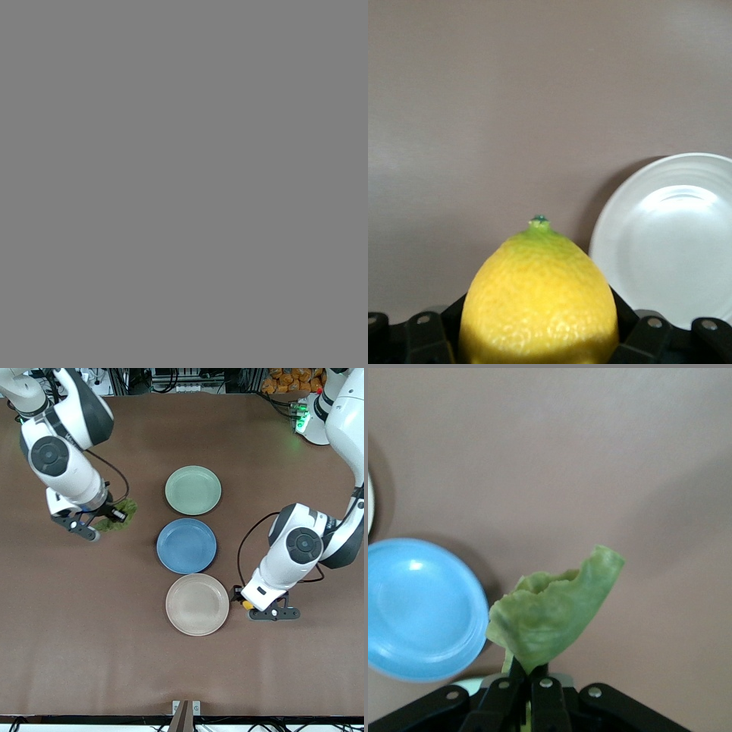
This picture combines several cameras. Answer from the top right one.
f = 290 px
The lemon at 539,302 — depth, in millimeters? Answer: 96 mm
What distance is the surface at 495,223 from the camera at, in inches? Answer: 10.7 in
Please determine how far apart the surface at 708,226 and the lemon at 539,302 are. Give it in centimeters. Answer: 24.5 cm
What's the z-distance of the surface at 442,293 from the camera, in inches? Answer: 10.6 in
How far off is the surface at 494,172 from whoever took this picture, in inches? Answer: 10.7 in
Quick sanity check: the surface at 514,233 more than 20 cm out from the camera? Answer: Yes
